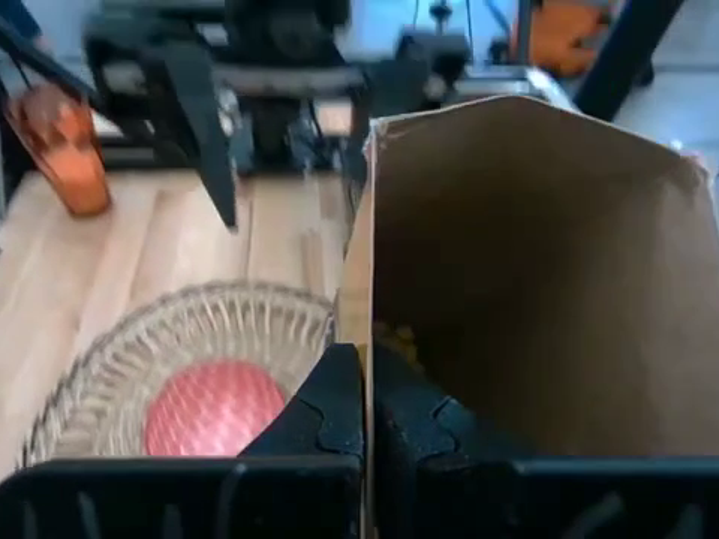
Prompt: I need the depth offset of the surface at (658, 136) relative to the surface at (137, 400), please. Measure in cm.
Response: Approx. 218.5 centimeters.

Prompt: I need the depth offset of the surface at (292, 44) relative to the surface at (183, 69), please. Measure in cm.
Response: Approx. 3.1 centimeters.

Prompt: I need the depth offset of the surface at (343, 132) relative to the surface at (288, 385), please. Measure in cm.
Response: Approx. 28.5 centimeters.

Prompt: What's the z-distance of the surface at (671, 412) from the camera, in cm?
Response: Approx. 15.0 centimeters.

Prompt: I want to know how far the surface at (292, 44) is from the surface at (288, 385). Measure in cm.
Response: Approx. 34.8 centimeters.

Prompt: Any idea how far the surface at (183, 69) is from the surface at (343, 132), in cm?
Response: Approx. 59.3 centimeters.

